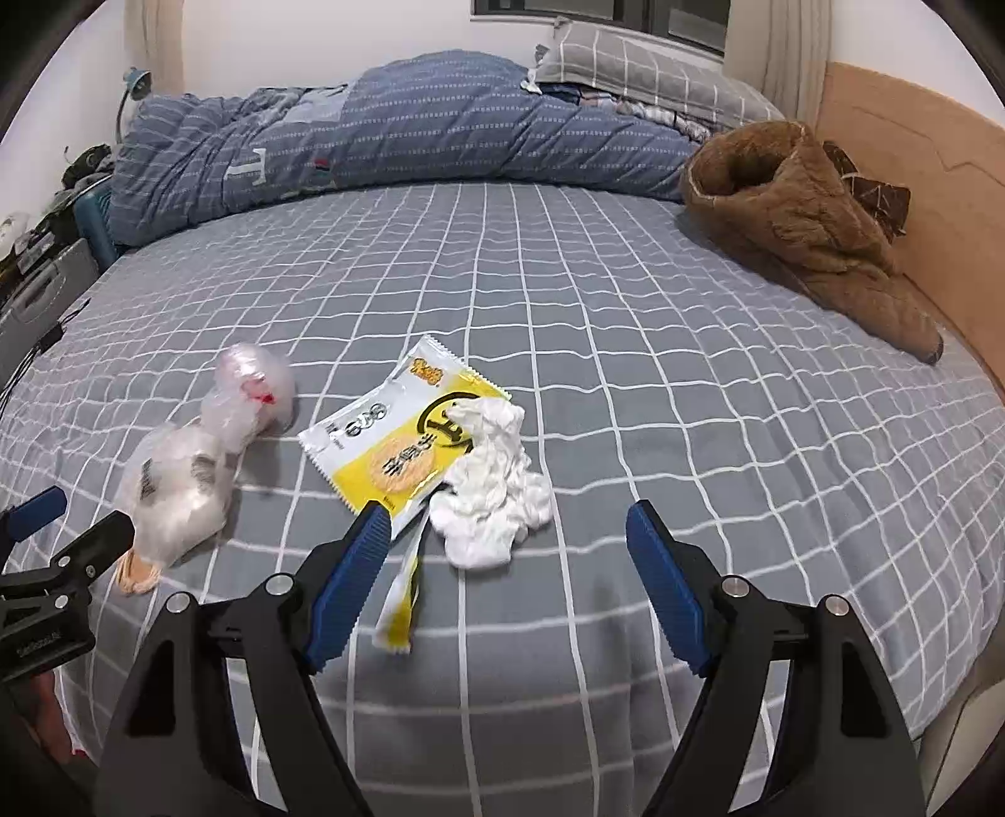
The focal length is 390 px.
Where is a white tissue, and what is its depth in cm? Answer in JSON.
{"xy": [497, 500], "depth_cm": 17.1}
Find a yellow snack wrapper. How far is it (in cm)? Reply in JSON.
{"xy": [389, 446], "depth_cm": 20.9}
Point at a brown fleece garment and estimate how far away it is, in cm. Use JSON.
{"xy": [762, 185], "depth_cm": 40.1}
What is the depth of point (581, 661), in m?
0.140
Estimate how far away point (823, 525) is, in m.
0.183
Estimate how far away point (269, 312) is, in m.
0.334
